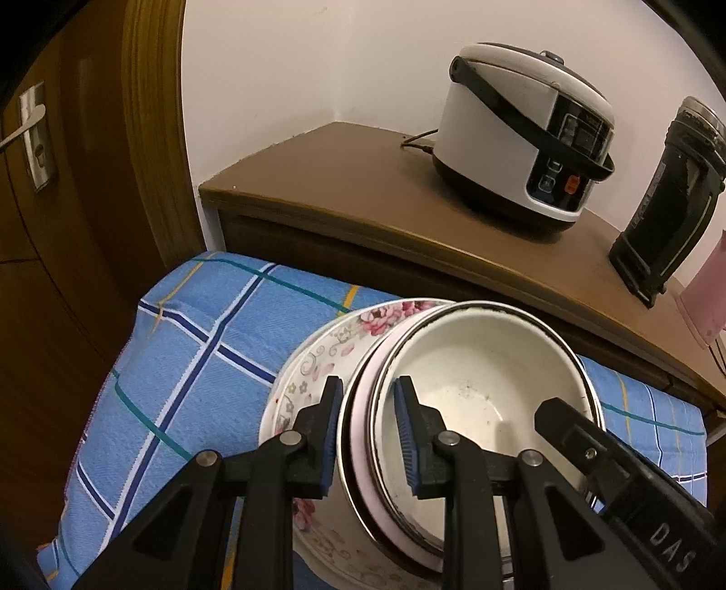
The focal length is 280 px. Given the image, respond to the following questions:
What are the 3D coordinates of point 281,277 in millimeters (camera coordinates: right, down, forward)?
(-74, -30, 235)

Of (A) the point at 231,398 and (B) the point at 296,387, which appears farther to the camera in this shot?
(A) the point at 231,398

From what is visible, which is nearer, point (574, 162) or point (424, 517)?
point (424, 517)

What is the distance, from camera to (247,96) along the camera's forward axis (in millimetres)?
246

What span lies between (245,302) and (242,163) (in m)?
0.212

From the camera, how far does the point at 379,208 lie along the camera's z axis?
0.254 meters

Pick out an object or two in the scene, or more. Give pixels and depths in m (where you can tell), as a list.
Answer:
- rice cooker [526, 132]: 0.180 m
- wooden cabinet [372, 213]: 0.246 m
- black flask [667, 199]
- blue checked cloth [190, 372]: 0.165 m

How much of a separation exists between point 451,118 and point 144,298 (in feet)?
1.222

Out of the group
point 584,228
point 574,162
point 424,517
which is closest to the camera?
point 424,517

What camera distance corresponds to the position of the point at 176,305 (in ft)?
0.640

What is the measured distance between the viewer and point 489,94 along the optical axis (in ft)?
0.587

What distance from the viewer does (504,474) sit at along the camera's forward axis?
6.4 cm

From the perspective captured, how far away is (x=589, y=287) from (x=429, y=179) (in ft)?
0.783

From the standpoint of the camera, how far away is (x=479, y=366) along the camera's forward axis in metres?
0.137

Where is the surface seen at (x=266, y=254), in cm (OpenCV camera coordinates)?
(-11.4, -6.6, 30.2)

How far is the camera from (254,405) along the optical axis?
0.163m

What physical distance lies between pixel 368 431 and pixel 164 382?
0.161 m

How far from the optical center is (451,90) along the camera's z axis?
22.5cm
